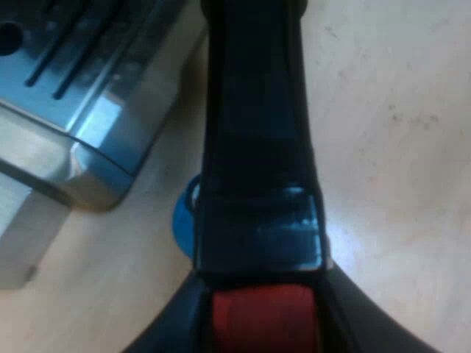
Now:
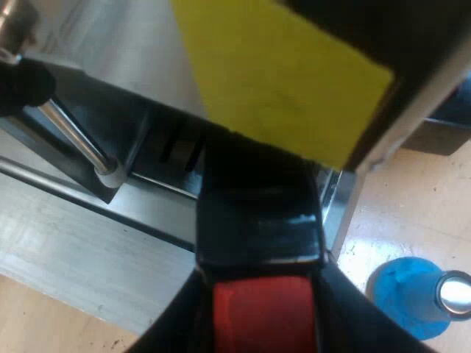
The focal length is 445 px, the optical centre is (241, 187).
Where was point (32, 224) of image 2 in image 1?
out of view
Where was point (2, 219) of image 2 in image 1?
out of view
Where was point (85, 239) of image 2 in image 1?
out of view
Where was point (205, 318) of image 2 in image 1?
on the gripper
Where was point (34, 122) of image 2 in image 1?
out of view
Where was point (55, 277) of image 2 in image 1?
out of view
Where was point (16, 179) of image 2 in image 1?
out of view
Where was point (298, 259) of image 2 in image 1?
moved
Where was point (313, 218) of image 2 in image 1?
moved
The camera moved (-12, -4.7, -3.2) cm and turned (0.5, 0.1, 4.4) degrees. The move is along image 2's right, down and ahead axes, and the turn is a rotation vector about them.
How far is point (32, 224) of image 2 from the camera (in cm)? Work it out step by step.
In image 1: out of view, so can't triangulate
Estimated depth ≈ 24.9 cm
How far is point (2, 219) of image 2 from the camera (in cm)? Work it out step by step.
In image 1: out of view, so can't triangulate
Estimated depth ≈ 25.0 cm
